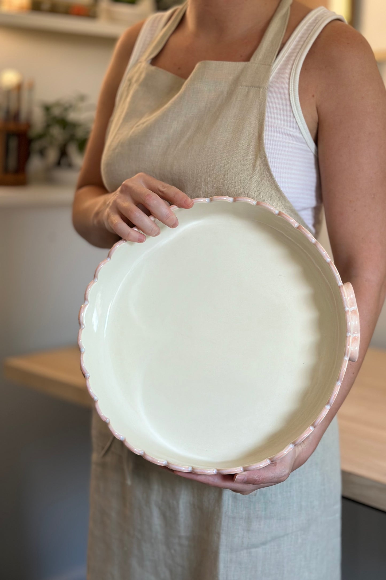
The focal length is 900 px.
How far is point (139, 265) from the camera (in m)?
1.019
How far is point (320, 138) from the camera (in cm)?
101.3
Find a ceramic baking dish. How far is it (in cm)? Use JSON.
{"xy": [217, 338], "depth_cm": 100.2}
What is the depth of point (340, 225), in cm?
100.7
